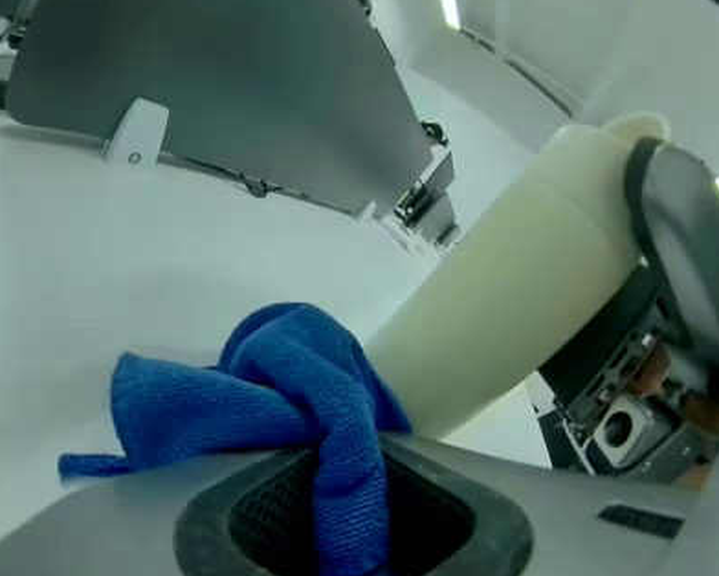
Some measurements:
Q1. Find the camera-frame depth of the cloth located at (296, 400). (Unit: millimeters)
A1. 83

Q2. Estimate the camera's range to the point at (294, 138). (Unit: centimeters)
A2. 34.0

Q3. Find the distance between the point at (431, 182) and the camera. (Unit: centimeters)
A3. 144.9

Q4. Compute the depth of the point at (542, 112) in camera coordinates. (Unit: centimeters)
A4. 316.8

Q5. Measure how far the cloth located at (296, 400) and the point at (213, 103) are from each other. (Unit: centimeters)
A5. 28.4

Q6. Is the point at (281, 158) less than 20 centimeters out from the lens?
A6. no

